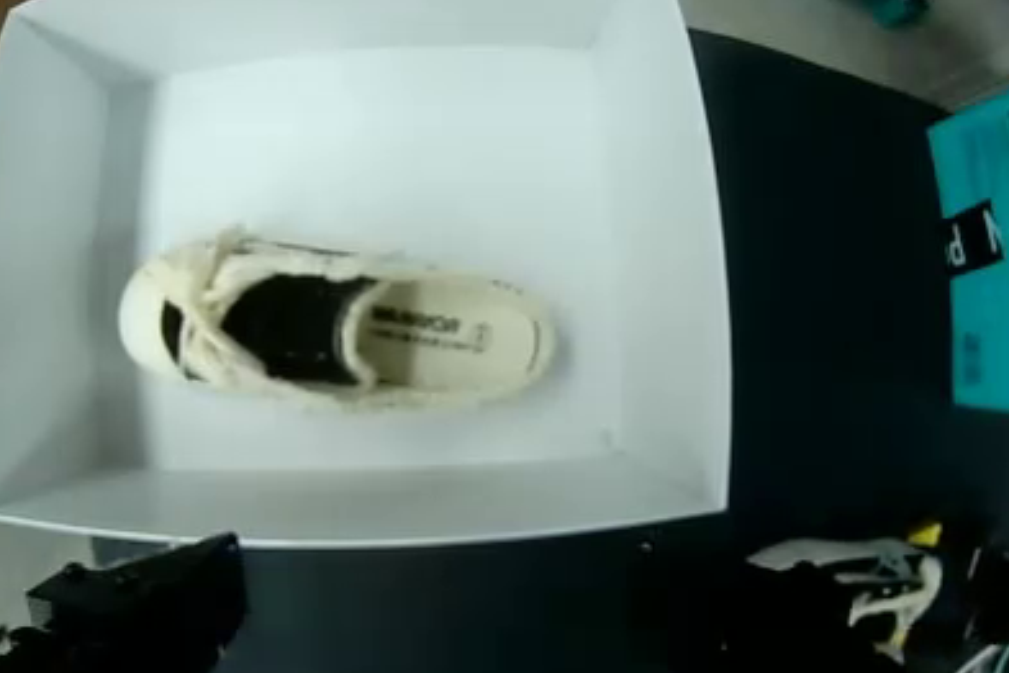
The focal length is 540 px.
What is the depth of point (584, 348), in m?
0.343
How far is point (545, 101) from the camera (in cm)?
34.1
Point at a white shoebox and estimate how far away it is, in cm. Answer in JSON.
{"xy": [440, 86], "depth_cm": 34.0}
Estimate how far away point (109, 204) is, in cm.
33.9
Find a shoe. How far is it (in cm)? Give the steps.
Location: (314, 327)
Edge pixels: (322, 404), (350, 255)
Apparent size = √((350 - 322)² + (404 - 255)²) = 152 px
Physical size ≈ 7.6 cm
Depth = focal length · physical size / apparent size = 540 · 7.6 / 152 = 27.0 cm
